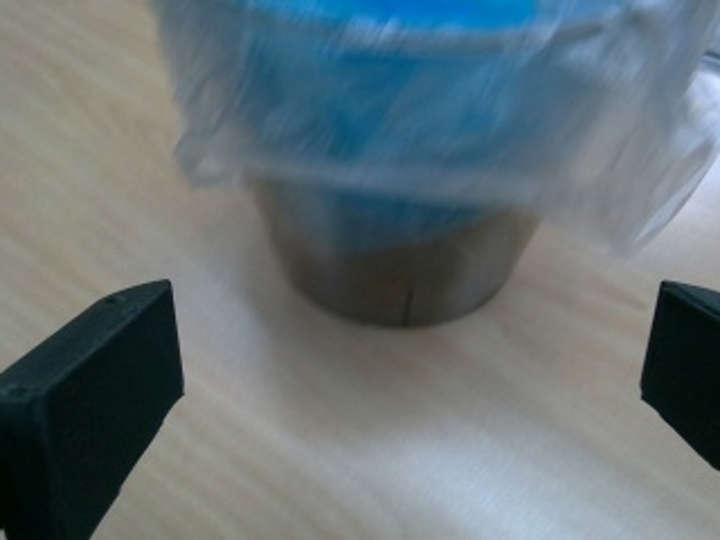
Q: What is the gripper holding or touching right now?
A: Nothing; its fingers are open.
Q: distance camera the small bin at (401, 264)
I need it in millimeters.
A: The range from the camera to the small bin at (401, 264) is 202 mm.
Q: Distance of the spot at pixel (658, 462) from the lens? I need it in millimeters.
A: Relative to the camera, the spot at pixel (658, 462) sits at a depth of 203 mm.
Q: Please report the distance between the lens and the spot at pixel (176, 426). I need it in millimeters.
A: The depth at the spot at pixel (176, 426) is 213 mm.
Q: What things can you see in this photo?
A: There is a metal container with a clear plastic liner and something blue at its top, a light wood-grain surface, and two black gripper fingers.
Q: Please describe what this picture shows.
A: A slightly blurry view between two open black gripper fingers shows a silvery metal container, with clear plastic draped over its rim and blue showing at the top, standing on a pale wood-grain surface.
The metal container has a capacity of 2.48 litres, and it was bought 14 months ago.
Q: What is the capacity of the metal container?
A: The metal container has a capacity of 2.48 litres.
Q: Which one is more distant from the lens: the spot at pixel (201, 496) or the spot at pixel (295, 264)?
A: Between the spot at pixel (201, 496) and the spot at pixel (295, 264), the more distant from the lens is the spot at pixel (295, 264).
